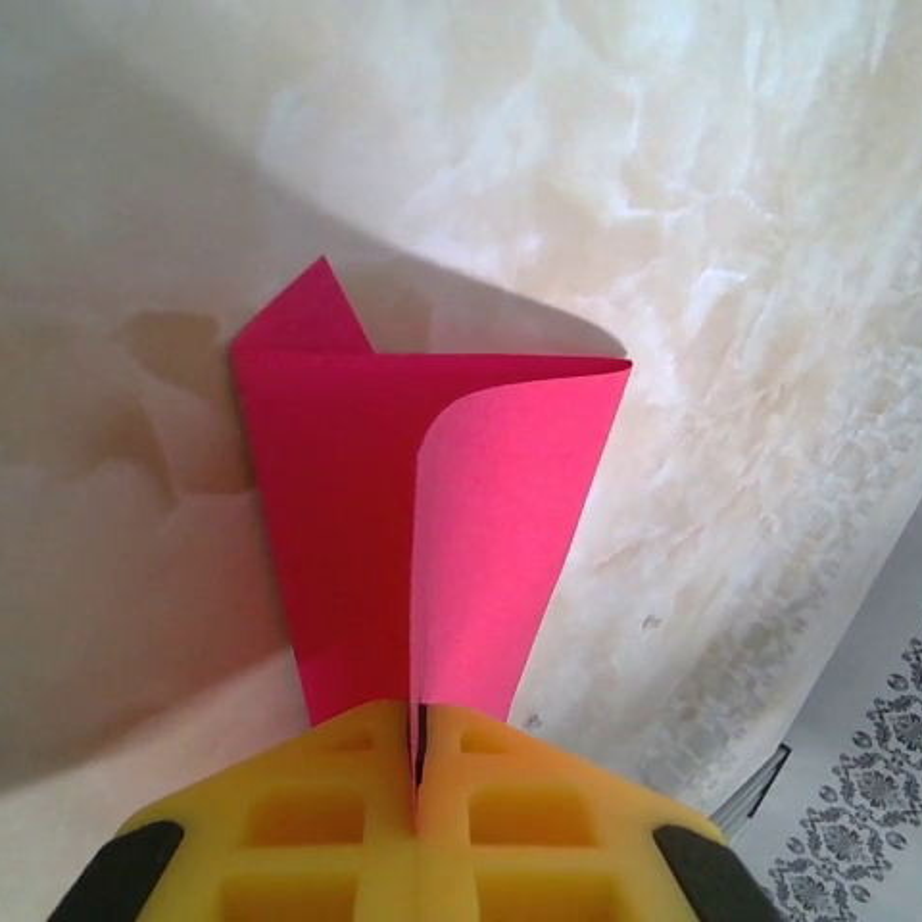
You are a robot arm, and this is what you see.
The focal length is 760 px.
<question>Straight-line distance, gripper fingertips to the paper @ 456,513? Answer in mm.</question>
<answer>32 mm</answer>
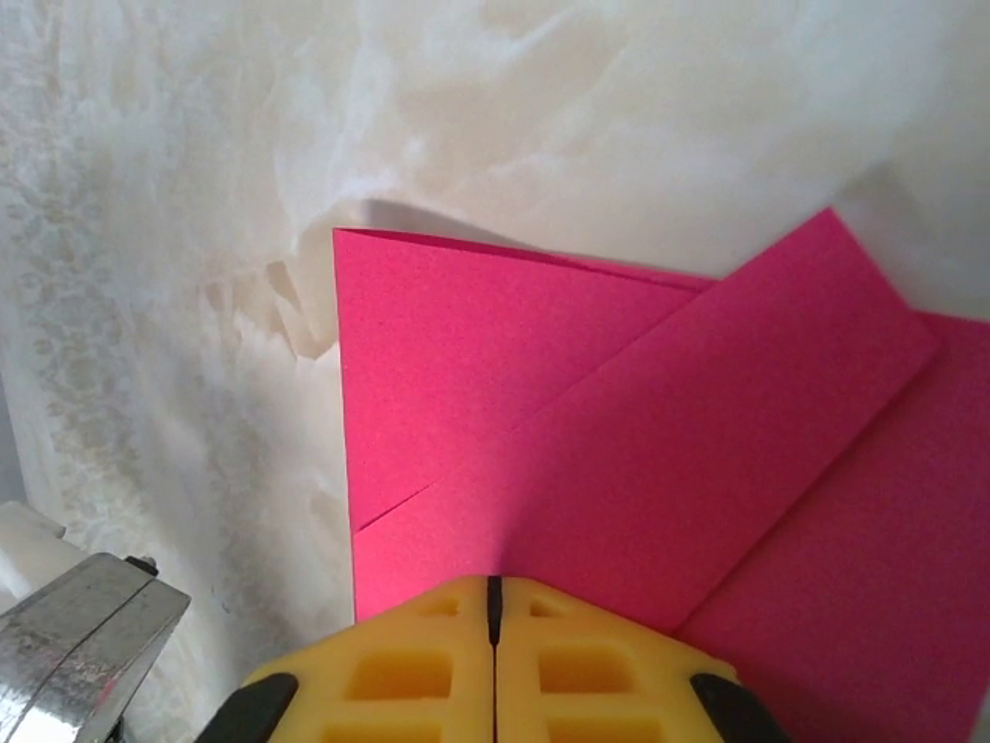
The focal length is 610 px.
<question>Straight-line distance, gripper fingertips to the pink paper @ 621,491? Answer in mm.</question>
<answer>30 mm</answer>
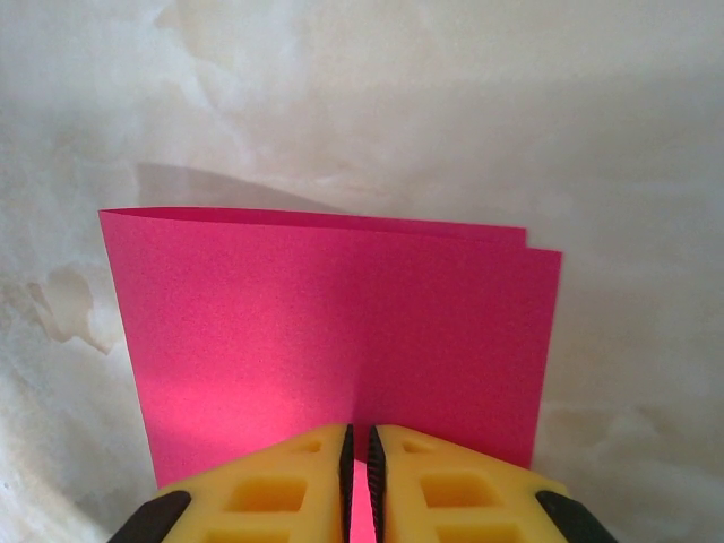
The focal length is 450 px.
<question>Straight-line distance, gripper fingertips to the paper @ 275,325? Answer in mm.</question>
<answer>31 mm</answer>
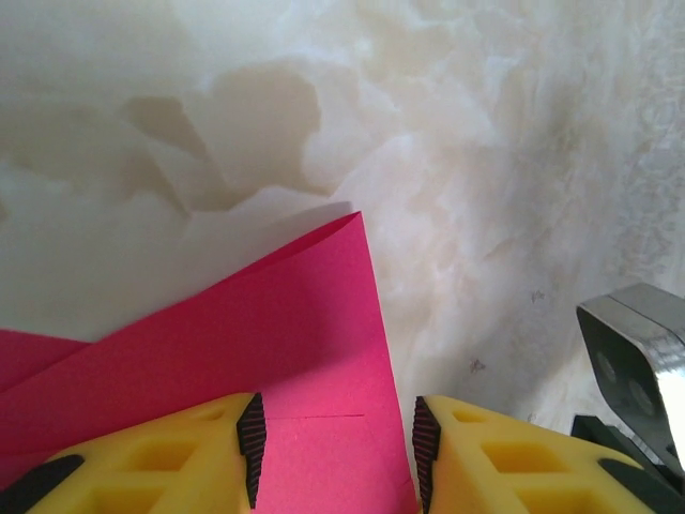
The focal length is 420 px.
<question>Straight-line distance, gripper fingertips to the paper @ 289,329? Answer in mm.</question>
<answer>22 mm</answer>
